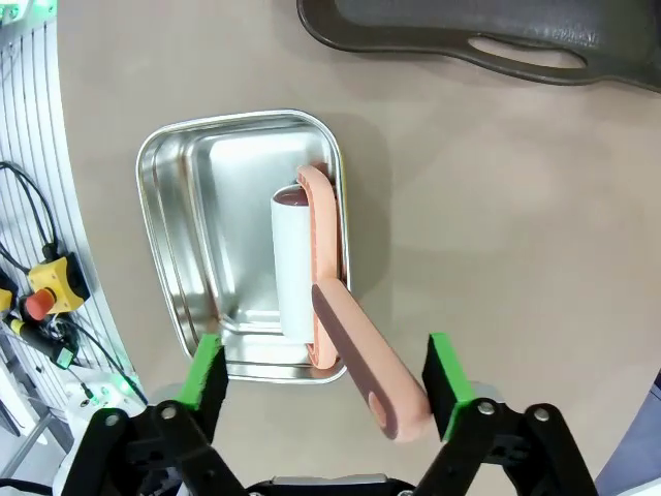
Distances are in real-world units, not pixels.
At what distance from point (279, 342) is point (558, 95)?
0.279m

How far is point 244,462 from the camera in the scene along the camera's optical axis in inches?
15.65

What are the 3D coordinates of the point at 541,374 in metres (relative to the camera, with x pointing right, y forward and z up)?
(0.197, 0.303, -0.113)

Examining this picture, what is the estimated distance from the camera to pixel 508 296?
0.901ft

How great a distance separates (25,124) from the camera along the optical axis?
403 millimetres

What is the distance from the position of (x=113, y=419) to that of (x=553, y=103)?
0.952 feet

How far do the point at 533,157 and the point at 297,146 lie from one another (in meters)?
0.164

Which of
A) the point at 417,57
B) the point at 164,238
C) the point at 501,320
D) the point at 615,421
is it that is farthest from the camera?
the point at 615,421

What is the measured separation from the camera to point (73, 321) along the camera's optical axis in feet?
1.751

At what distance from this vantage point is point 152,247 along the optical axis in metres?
0.221

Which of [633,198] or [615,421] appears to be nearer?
[633,198]

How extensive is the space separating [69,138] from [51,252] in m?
0.293

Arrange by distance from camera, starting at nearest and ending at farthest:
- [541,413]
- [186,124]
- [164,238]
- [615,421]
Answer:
[541,413], [186,124], [164,238], [615,421]

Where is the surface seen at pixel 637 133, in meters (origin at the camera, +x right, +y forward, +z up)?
(0.235, 0.208, 0.092)

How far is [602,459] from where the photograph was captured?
0.356 metres

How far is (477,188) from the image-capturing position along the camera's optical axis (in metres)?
0.244

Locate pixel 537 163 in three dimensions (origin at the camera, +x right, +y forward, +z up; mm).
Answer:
(144, 231, 63)

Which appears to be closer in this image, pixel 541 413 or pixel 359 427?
pixel 541 413

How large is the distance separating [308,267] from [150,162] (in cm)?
11.9

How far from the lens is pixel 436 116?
0.228m

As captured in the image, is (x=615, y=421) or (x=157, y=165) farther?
(x=615, y=421)

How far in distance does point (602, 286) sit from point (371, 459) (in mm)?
294

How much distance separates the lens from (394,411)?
0.130 metres
